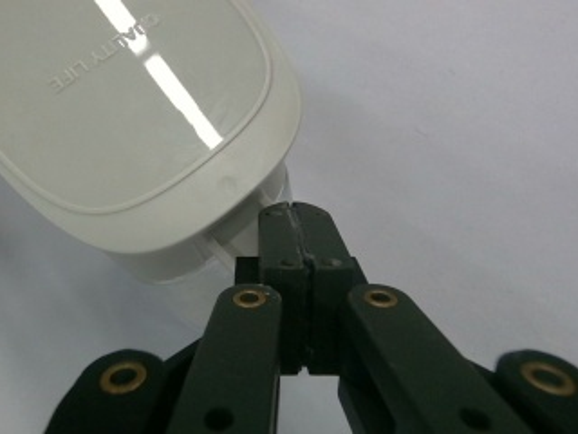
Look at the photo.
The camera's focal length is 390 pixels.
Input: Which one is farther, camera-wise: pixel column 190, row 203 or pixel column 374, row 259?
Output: pixel column 374, row 259
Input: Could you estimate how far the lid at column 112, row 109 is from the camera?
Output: about 9.4 cm
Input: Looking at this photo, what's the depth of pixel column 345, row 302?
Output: about 7.6 cm
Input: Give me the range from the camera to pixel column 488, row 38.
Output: about 26.3 cm
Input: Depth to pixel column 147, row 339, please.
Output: about 18.9 cm
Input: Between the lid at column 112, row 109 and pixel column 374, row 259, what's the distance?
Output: about 14.0 cm
